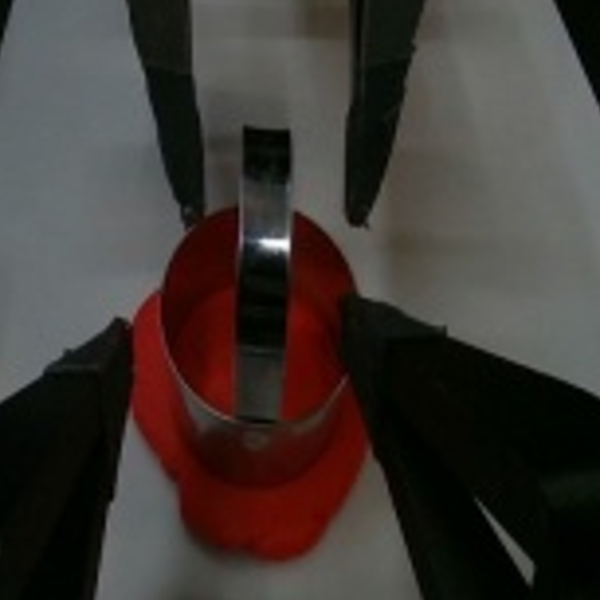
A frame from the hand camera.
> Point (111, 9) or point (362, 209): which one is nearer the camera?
Point (362, 209) is nearer the lens.
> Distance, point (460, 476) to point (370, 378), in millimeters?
About 37 mm apart.
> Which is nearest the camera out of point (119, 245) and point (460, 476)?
Closer: point (460, 476)
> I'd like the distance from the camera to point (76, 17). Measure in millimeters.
It's roughly 270 mm from the lens.
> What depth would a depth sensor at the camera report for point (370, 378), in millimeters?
Maybe 133 mm.
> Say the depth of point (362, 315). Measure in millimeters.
Looks like 135 mm.
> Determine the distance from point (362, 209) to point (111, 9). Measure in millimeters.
About 162 mm, straight-line.
